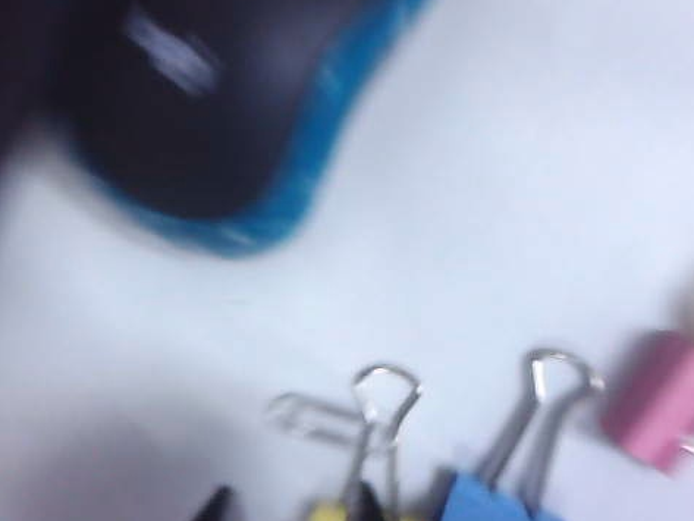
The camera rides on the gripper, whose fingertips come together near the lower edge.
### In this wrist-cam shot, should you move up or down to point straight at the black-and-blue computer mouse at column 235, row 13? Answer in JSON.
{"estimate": "up"}

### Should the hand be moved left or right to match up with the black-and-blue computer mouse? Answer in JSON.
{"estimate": "left"}

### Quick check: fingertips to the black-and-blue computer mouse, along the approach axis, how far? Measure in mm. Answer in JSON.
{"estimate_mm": 43}

